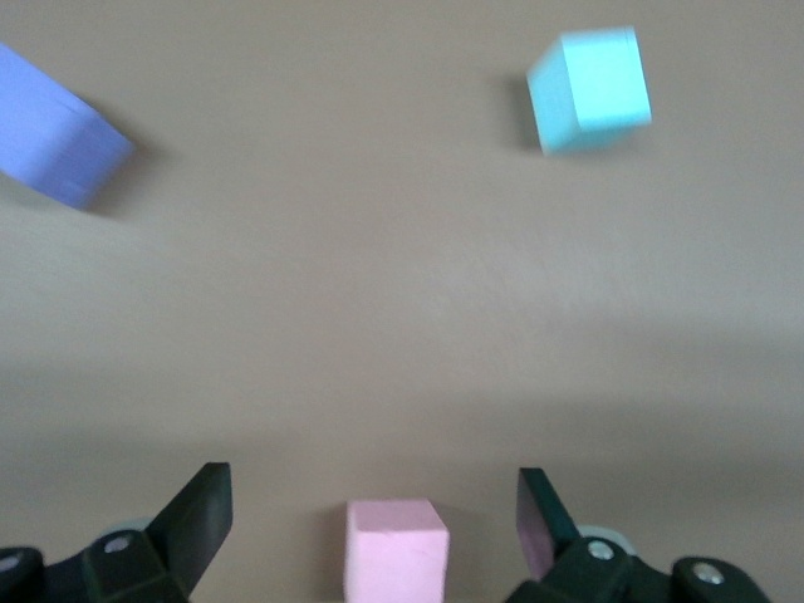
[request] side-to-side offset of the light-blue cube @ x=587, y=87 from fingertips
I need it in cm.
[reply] 13.5cm right
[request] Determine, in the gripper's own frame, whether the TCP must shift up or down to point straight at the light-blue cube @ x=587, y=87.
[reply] up
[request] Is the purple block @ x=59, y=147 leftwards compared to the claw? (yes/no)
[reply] yes
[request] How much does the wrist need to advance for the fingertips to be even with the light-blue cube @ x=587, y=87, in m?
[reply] ~0.186m
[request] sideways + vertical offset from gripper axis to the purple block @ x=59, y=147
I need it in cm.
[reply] 19.3cm left, then 14.5cm up
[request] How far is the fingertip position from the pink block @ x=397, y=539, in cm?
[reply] ~16.0cm
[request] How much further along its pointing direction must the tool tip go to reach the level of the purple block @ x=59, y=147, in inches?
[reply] ~5.2in
